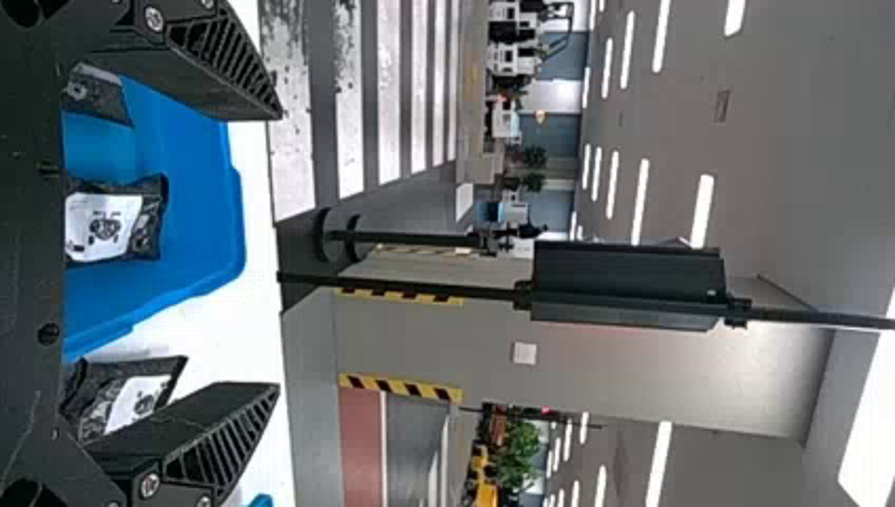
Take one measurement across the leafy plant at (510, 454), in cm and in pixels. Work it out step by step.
True span ≈ 92.9 cm
Edge pixels: (496, 452), (533, 458)
Span in pixels = √((533 − 496)² + (458 − 452)²) = 37 px
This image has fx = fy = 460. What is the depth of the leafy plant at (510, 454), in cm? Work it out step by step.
Depth = focal length × true span ÷ span in pixels = 460 × 92.9 ÷ 37 = 1155.0 cm
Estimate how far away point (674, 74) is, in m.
5.452
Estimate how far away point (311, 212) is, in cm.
246.7
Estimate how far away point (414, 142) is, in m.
4.392
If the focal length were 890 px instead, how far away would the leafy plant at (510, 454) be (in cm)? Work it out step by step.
Depth = focal length × true span ÷ span in pixels = 890 × 92.9 ÷ 37 = 2234.6 cm
